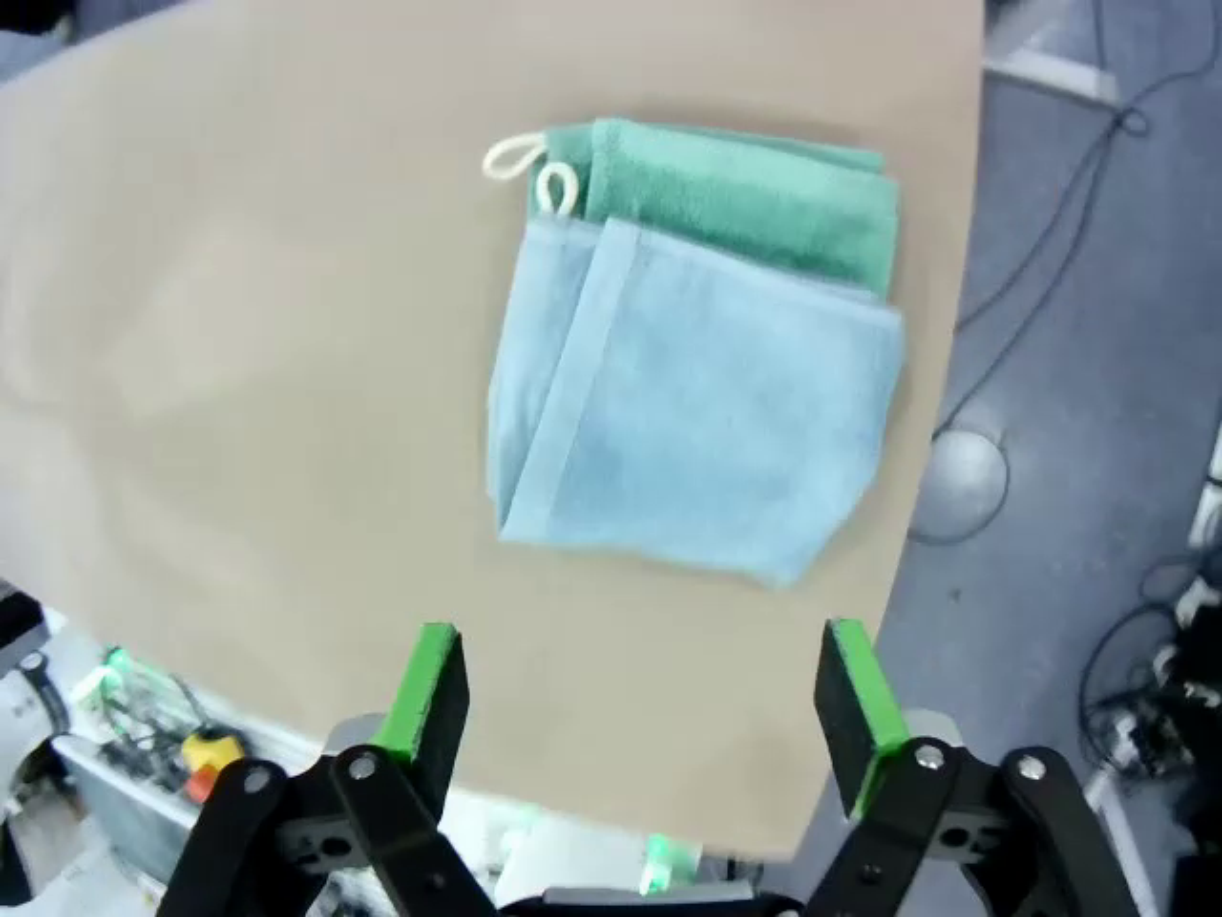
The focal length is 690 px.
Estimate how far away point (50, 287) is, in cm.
46.4
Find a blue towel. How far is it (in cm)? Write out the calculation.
Location: (690, 400)
Edges: (497, 366), (878, 447)
Size in the image = sqrt((878 - 497)^2 + (447 - 366)^2) = 390 px
Actual size: about 18.6 cm
Depth = focal length * actual size / size in the image = 690 * 18.6 / 390 = 32.9 cm
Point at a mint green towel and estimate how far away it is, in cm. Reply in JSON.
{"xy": [812, 209], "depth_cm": 29.0}
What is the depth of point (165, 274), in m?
0.42
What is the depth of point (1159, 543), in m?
1.13
